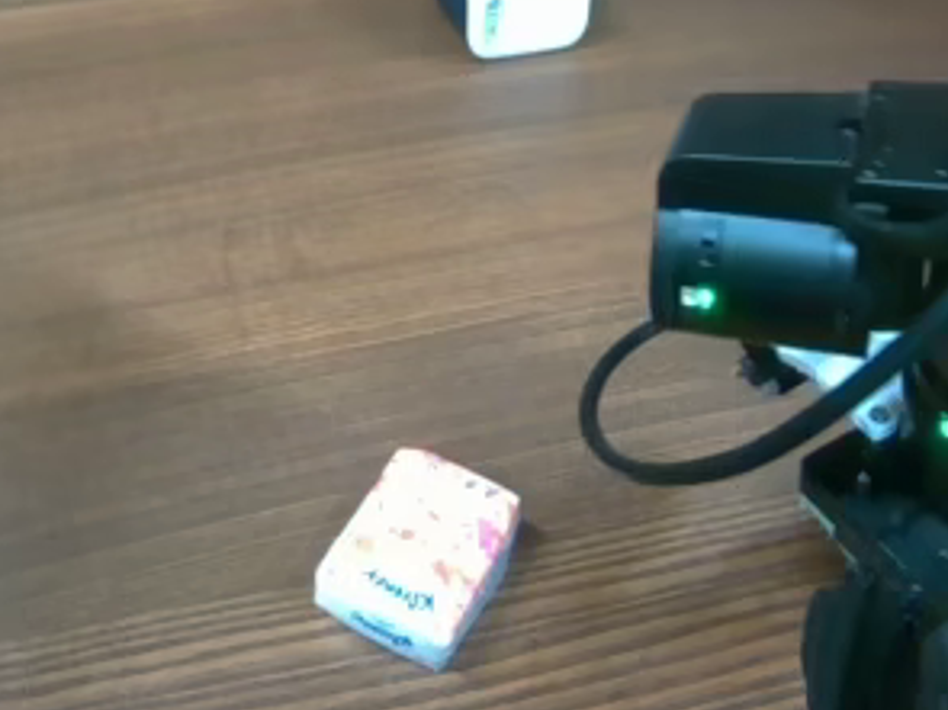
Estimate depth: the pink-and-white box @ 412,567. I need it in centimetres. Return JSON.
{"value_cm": 39.6}

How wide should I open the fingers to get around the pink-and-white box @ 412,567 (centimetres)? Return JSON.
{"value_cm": 6.0}

